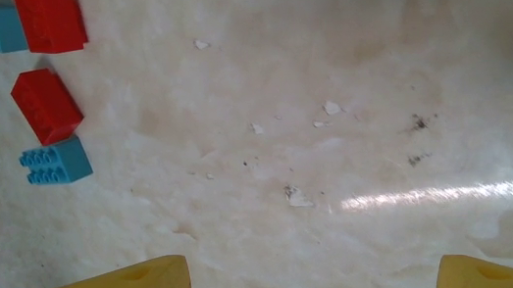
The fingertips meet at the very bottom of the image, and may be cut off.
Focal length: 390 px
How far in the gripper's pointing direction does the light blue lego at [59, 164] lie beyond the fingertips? roughly 19 cm
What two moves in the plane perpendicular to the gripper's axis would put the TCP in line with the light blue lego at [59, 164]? left: 20 cm; down: 8 cm
